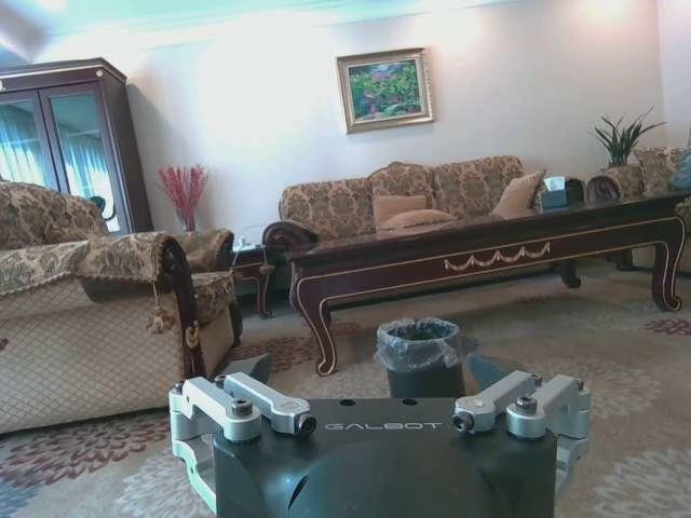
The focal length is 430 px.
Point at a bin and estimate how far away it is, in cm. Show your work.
Pixel: (419, 356)
Endpoints: (375, 357), (460, 358)
Apparent size = sqrt((460 - 375)^2 + (358 - 357)^2) = 85 px
Physical size ≈ 23.4 cm
Distance = focal length * physical size / apparent size = 430 * 23.4 / 85 = 118.4 cm
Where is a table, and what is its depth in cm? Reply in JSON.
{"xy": [486, 250], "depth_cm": 173.2}
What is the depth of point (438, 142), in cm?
379.4
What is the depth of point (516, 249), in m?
1.744
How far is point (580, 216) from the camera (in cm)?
173.8
